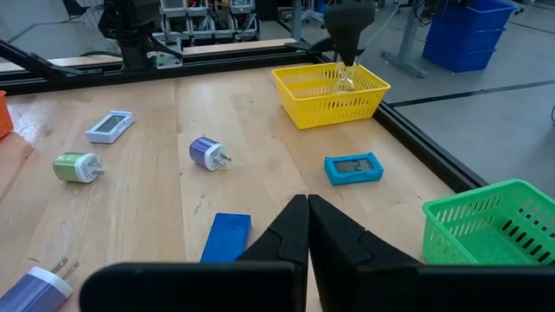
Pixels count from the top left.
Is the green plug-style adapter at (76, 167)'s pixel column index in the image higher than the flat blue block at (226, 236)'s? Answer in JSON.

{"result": "no"}

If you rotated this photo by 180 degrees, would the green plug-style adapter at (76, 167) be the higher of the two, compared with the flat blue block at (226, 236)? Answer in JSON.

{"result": "no"}

